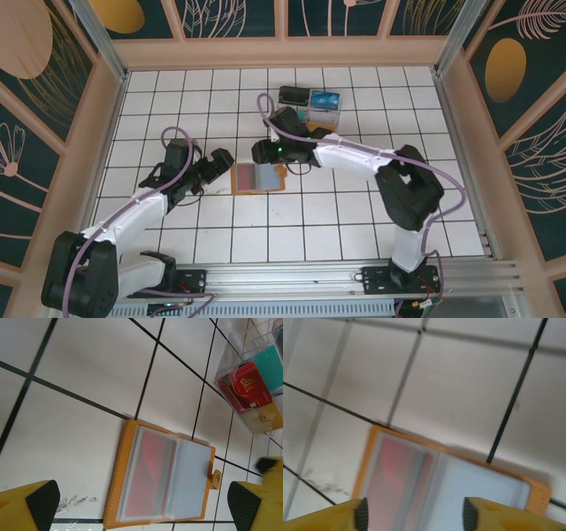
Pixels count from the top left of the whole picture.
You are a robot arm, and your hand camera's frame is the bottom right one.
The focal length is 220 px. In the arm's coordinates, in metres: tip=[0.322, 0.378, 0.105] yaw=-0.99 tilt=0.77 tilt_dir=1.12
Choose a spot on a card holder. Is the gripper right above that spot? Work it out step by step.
Card holder: at (454, 488)
Spot straight below the gripper: (462, 490)
Offset right in the picture ≈ -0.006 m
Offset up in the picture ≈ 0.002 m
Picture right, in the arm's axes = (cos(yaw), sin(yaw)) = (cos(-0.99), sin(-0.99)) = (0.549, -0.836)
Picture up, in the arm's axes = (-sin(yaw), cos(yaw)) = (0.836, 0.549)
Move = offset right × picture right + offset up × picture up = -0.006 × (0.549, -0.836) + 0.002 × (0.836, 0.549) = (-0.002, 0.006) m
Target = tip + move = (0.322, 0.378) + (-0.002, 0.006) = (0.320, 0.384) m
Length of the move = √((-0.002)² + 0.006²) = 0.006 m
Lined up (within 0.02 m)? 0.006 < 0.02, so yes
